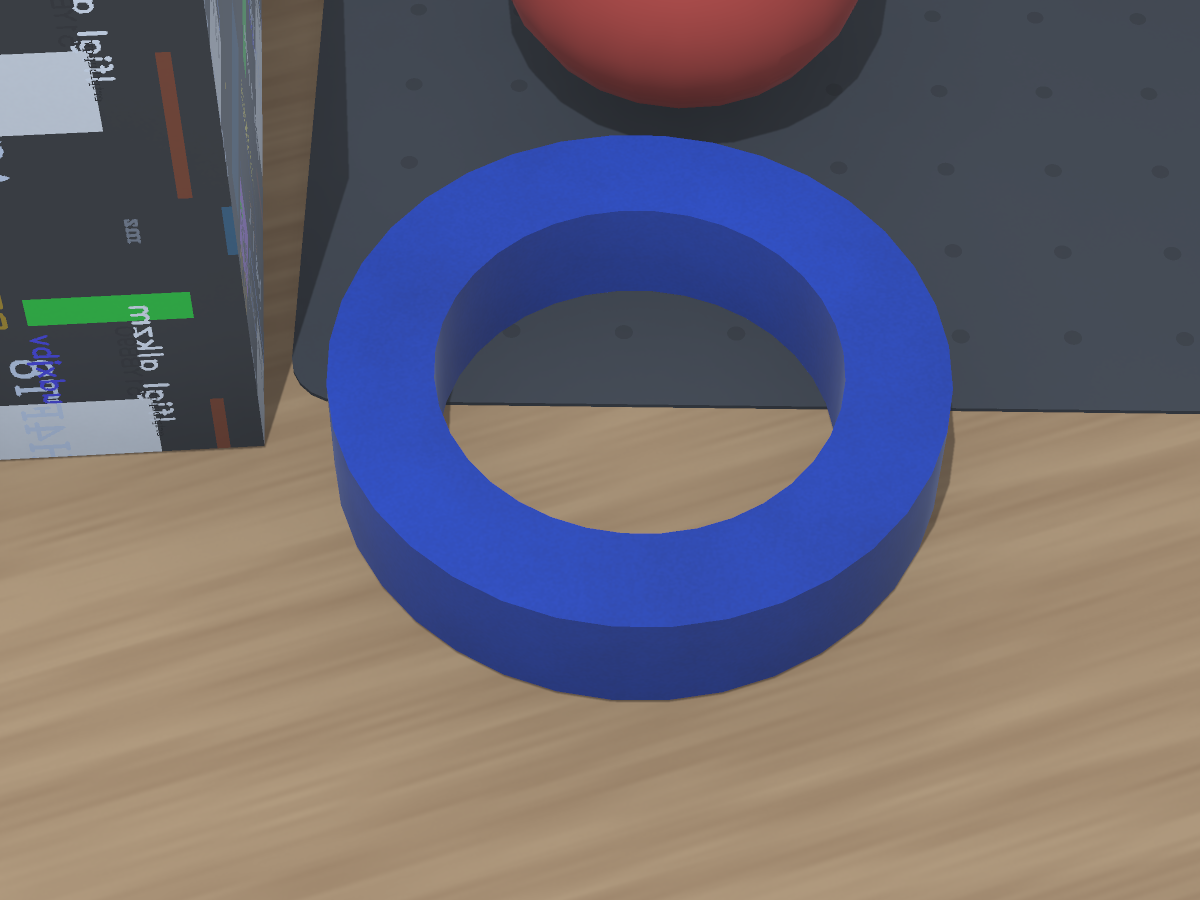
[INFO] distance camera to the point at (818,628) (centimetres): 51
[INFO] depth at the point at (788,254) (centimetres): 55
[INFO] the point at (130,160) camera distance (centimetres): 48
